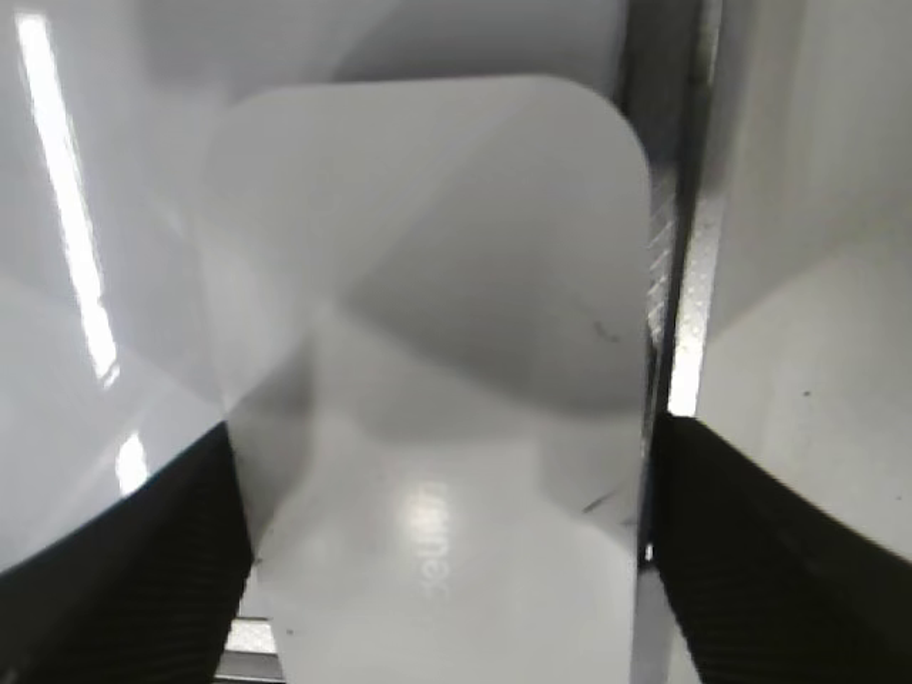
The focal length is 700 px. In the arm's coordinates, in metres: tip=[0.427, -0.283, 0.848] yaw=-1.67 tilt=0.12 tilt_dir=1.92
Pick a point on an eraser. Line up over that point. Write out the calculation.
Eraser: pixel (429, 386)
Where the gripper would land: (452, 462)
Error right in the image ≈ -0.002 m
Error up in the image ≈ 0.024 m
Image right, in the arm's axes = (cos(yaw), sin(yaw)) = (cos(-1.67), sin(-1.67)) = (-0.099, -0.995)
Image up, in the arm's axes = (-sin(yaw), cos(yaw)) = (0.995, -0.099)
Move = error right * image right + error up * image up = -0.002 * (-0.099, -0.995) + 0.024 * (0.995, -0.099) = (0.024, 0.000) m
Target = tip + move = (0.427, -0.283) + (0.024, 0.000) = (0.451, -0.283) m
Length of the move = sqrt(0.024^2 + 0.000^2) = 0.024 m
Already lined up (within 0.02 m)? 0.024 >= 0.02, so no
